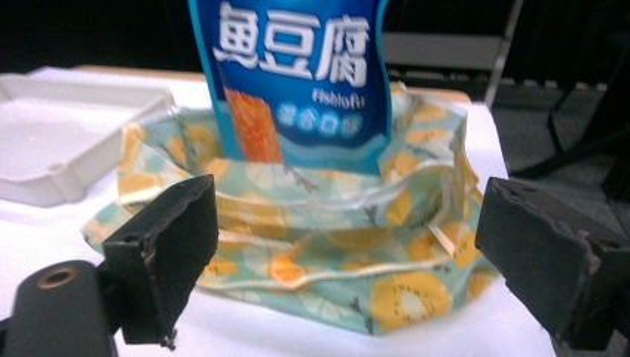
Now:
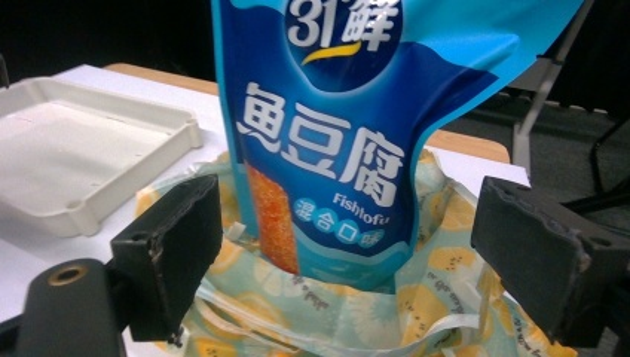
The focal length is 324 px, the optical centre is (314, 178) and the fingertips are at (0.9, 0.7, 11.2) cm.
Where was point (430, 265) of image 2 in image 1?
[406, 141]
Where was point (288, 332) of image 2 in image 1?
[284, 208]
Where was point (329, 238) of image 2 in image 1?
[313, 137]
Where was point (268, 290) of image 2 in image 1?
[261, 185]
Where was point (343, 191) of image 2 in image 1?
[320, 86]
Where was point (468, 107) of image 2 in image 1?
out of view
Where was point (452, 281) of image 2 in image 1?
[427, 146]
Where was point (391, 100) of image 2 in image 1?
out of view
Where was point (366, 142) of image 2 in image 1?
[335, 33]
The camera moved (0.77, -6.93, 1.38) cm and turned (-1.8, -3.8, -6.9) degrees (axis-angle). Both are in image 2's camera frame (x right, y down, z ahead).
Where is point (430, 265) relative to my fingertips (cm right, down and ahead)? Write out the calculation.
Match in image 1: (406, 141)
Lens distortion: small
Corrected for the turn = (406, 141) rotated by (1.8, 3.8, 6.9) degrees = (435, 143)
Parallax in y = 143 - 265 = -122 px
Pixels from centre = 143 - 178 = -35 px
Depth = (focal length · move down - pixels from centre · move ahead) / parallax = (324 · (-6.93) - (-35) · 1.38) / (-122) = (-2245.32 - (-48.3)) / (-122) = -2197.02 / (-122) = 18.0 cm
Right of the camera = (x - centre x) · depth / focal length = (430 - 314) · 18.0 / 324 = 6.4 cm
Down from the camera = (y - centre y) · depth / focal length = (265 - 178) · 18.0 / 324 = 4.8 cm
Offset = (right, down, depth) - fingertips = (6.4, 4.8, 18.0) - (0.9, 0.7, 11.2) = (5.5, 4.1, 6.8) cm
Between the fingers? no
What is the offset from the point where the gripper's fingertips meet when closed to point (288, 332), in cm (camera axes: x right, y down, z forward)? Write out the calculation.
Match in image 1: (284, 208)
Lens distortion: small
Corrected for the turn = (284, 208) rotated by (1.8, 3.8, 6.9) degrees = (303, 195)
Parallax in y = 195 - 332 = -137 px
Pixels from centre = 195 - 178 = 17 px
Depth = (focal length · move down - pixels from centre · move ahead) / parallax = (324 · (-6.93) - 17 · 1.38) / (-137) = (-2245.32 - 23.46) / (-137) = -2268.78 / (-137) = 16.6 cm
Right of the camera = (x - centre x) · depth / focal length = (288 - 314) · 16.6 / 324 = -1.3 cm
Down from the camera = (y - centre y) · depth / focal length = (332 - 178) · 16.6 / 324 = 7.9 cm
Offset = (right, down, depth) - fingertips = (-1.3, 7.9, 16.6) - (0.9, 0.7, 11.2) = (-2.2, 7.2, 5.4) cm
Between the fingers? no
